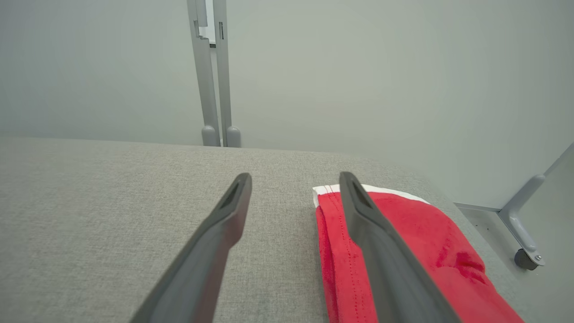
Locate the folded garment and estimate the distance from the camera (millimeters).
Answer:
[426, 242], 198 millimeters

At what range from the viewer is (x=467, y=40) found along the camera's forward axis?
0.521m

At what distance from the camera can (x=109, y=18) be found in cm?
46.8

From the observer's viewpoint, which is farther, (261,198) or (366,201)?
(261,198)

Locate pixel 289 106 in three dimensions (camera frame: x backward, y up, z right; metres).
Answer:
(-0.619, 0.154, 0.008)

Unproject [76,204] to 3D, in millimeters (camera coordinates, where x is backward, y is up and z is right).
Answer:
(-222, -45, -218)

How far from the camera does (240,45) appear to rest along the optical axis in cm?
52.3

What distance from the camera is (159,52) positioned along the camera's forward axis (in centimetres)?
51.7

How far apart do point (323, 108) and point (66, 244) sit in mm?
577

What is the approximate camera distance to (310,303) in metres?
0.175

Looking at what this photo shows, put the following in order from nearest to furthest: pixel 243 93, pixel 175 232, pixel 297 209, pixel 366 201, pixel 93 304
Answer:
pixel 366 201 < pixel 93 304 < pixel 175 232 < pixel 297 209 < pixel 243 93

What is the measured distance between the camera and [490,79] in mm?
584

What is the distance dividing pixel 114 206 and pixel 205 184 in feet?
0.307

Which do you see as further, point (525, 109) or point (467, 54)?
point (525, 109)

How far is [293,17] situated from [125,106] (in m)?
0.498

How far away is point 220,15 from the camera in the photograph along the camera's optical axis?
1.592ft

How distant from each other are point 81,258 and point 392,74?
675 mm

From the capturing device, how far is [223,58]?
539 mm
